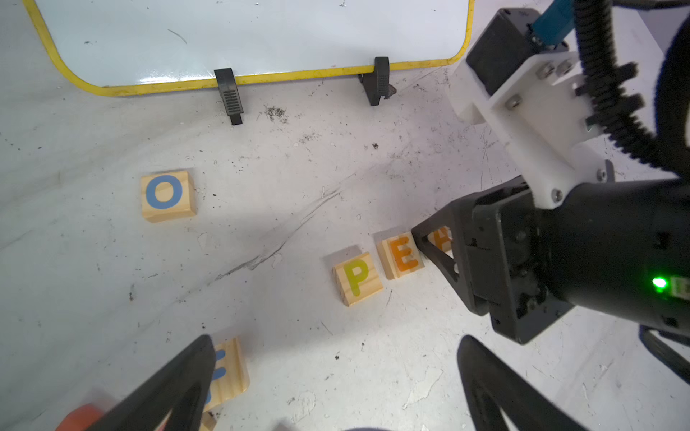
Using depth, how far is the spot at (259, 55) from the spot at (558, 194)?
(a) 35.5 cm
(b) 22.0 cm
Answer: b
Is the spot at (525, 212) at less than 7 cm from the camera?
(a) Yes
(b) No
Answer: b
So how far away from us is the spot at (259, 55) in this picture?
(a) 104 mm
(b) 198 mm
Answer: b
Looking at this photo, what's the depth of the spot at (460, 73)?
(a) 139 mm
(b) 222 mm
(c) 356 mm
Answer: a
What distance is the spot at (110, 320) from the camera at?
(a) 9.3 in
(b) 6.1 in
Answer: b
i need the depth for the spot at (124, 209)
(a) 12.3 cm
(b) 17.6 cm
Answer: b
